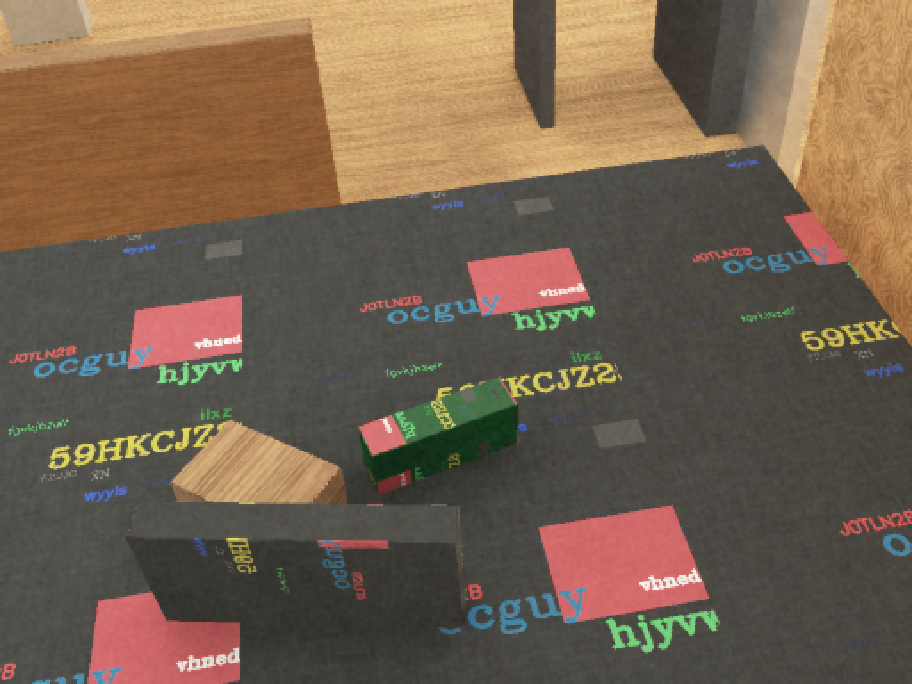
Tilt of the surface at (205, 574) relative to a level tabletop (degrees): 90°
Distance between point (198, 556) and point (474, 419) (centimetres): 24.9 centimetres
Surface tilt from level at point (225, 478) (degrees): 0°
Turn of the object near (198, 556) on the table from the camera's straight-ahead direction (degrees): 83°
